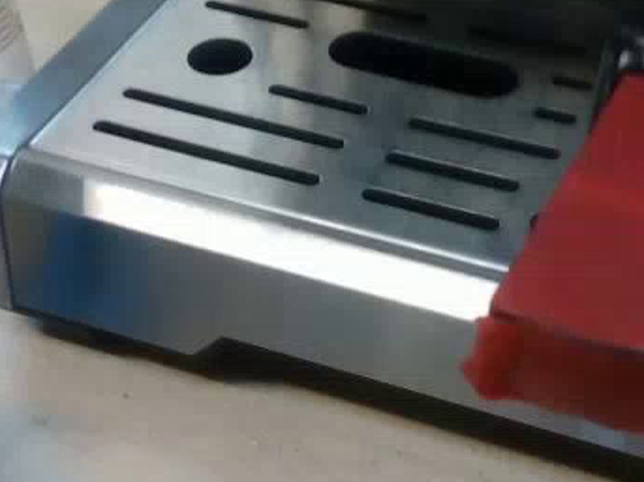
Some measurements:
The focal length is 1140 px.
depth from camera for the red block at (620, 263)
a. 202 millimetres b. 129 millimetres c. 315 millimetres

b.

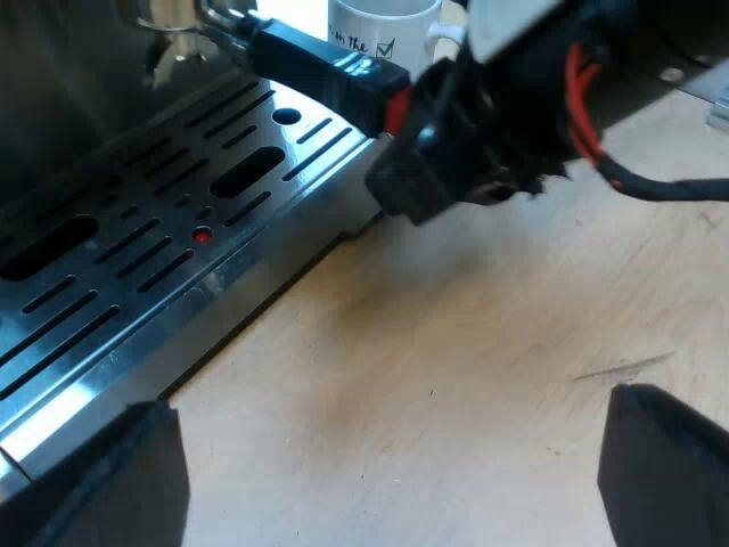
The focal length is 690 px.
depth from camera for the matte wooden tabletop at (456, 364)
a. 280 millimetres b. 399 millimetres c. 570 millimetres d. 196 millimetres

b.

